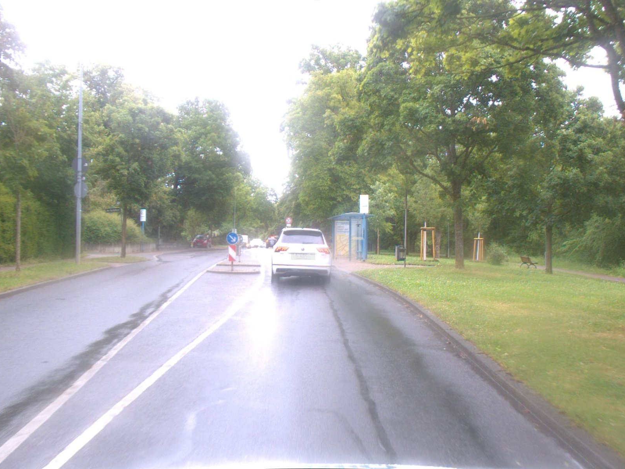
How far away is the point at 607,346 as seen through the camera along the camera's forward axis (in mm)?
8041

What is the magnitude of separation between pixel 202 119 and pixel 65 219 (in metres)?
40.4

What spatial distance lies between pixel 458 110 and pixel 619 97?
15784mm

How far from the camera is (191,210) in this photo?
76.1 metres

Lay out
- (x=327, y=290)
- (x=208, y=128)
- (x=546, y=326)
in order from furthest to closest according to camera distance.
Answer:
(x=208, y=128) → (x=327, y=290) → (x=546, y=326)

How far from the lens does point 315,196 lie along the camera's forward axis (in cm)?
4822

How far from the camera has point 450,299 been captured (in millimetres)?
13906

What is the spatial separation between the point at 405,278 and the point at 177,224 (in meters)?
46.6

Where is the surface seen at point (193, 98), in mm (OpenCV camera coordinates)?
(-13116, -14361, 69766)

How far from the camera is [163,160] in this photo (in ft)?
103

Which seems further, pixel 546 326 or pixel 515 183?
pixel 515 183

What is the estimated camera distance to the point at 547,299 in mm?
14423

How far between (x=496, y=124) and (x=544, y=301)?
9.25m

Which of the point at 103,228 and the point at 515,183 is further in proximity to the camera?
the point at 103,228

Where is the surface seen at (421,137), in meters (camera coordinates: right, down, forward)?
(4.58, -3.87, 26.46)

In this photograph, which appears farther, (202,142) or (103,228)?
(202,142)

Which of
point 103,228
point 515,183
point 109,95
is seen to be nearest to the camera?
point 515,183

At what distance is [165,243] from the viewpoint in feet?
201

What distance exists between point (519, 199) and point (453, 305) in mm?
20731

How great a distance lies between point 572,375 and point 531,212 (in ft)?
87.3

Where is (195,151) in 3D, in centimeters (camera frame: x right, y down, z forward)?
(-1227, -832, 6631)

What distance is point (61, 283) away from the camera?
663 inches

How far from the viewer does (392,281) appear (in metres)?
18.4
